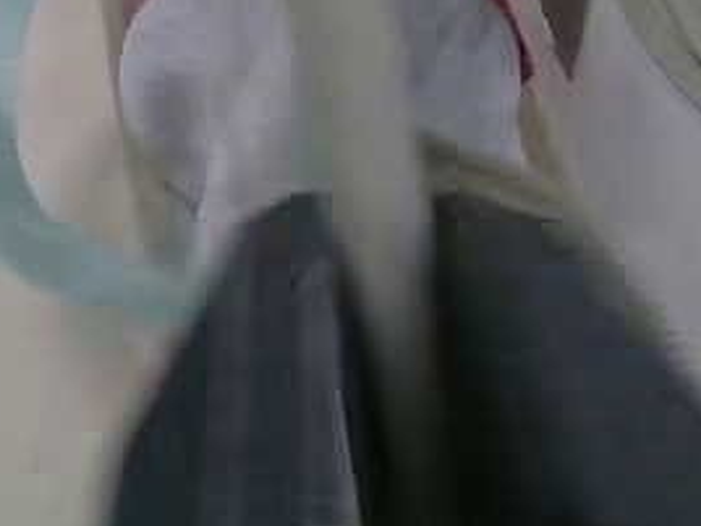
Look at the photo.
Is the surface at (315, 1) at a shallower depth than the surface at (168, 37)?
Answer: yep
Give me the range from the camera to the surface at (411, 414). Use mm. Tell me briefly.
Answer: The camera is 76 mm from the surface at (411, 414).
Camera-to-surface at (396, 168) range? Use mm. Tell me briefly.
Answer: Estimated at 79 mm.
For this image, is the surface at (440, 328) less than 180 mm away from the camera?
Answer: yep
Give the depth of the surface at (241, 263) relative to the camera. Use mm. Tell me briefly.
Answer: The camera is 74 mm from the surface at (241, 263).
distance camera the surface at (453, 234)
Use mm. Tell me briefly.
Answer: I'd estimate 76 mm.
